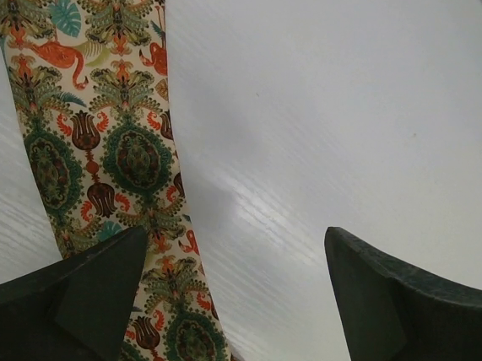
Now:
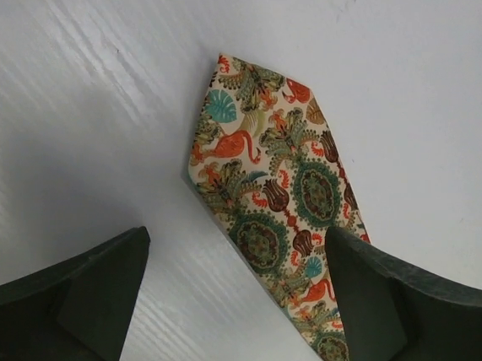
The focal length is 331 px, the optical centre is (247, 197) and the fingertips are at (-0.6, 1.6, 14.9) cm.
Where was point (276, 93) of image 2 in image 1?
[132, 46]
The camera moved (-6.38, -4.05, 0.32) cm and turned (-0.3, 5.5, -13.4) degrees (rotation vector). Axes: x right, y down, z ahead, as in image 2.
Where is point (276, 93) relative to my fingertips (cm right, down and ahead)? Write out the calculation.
Same point in image 1: (132, 46)
Lens distortion: small
Without the rotation = (132, 46) rotated by (0.3, -5.5, 13.4) degrees = (135, 12)
Disparity in x = 135 − 276 = -141 px
Pixels from centre = 135 − 247 = -112 px
Depth = (focal length × move right − pixels from centre × move ahead) / disparity = (331 × (-6.38) − (-112) × 0.32) / (-141) = (-2111.78 − (-35.84)) / (-141) = -2075.94 / (-141) = 14.7 cm
Right of the camera = (x − centre x) × depth / focal length = (276 − 247) × 14.7 / 331 = 1.3 cm
Down from the camera = (y − centre y) × depth / focal length = (93 − 197) × 14.7 / 331 = -4.6 cm
Offset = (right, down, depth) − fingertips = (1.3, -4.6, 14.7) − (-0.6, 1.6, 14.9) = (1.9, -6.2, -0.2) cm
Between the fingers? no
